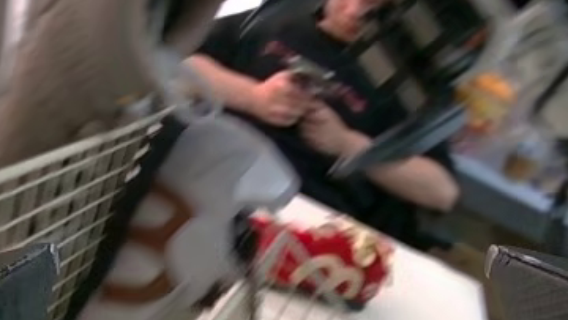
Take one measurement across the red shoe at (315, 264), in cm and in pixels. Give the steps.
Physical span ≈ 6.9 cm
Opposite edges: (308, 292), (328, 222)
Apparent span = √((328 - 308)² + (292 - 222)²) = 73 px
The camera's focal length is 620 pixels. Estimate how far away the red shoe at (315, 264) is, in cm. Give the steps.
Depth = focal length × physical span / apparent span = 620 × 6.9 / 73 = 58.6 cm
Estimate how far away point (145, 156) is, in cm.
27.9
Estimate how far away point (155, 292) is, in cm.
27.9
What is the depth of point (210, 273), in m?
0.276
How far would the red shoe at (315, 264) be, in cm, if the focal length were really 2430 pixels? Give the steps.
Depth = focal length × physical span / apparent span = 2430 × 6.9 / 73 = 229.7 cm
